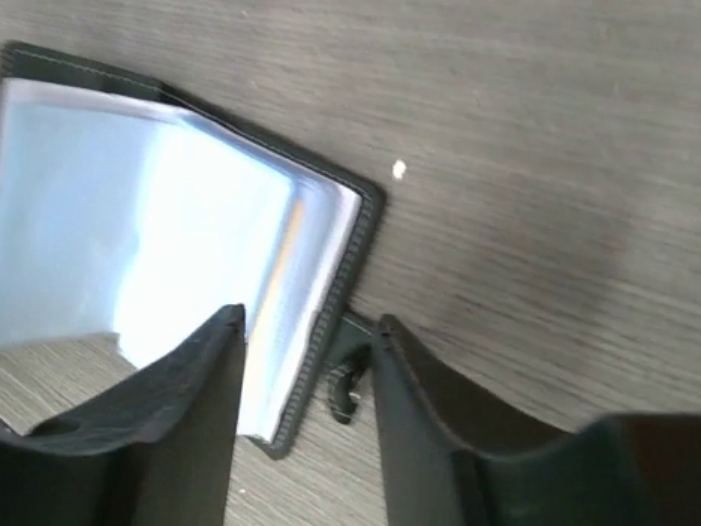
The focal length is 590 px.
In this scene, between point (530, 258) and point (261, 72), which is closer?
point (530, 258)

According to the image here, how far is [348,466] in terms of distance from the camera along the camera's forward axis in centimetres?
19.4

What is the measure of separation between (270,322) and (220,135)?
6.4 cm

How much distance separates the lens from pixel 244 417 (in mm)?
204

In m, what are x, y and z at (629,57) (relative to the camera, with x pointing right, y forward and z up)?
(0.065, 0.138, 0.048)

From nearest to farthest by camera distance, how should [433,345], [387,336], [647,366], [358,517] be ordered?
[387,336]
[647,366]
[433,345]
[358,517]

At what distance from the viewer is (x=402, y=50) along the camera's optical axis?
0.166 metres

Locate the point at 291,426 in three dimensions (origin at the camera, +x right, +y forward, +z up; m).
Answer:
(-0.021, 0.201, -0.056)

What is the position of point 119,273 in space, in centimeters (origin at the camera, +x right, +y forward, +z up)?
(-8.4, 20.9, -0.4)

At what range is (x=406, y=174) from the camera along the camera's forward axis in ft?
0.558

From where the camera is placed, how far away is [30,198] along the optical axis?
175 millimetres

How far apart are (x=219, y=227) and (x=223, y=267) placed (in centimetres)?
1.3

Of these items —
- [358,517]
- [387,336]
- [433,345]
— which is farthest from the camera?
[358,517]

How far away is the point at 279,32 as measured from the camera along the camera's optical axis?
18.6cm

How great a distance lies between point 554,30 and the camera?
5.73 inches

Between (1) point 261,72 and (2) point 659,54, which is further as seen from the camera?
(1) point 261,72

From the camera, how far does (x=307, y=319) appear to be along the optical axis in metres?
0.189

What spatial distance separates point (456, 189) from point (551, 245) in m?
0.029

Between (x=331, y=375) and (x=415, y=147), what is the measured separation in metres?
0.077

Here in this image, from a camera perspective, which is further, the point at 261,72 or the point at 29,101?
the point at 261,72

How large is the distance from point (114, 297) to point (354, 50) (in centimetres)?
12.3

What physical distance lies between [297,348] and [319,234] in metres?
0.040

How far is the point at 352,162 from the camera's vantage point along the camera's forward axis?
0.179 m
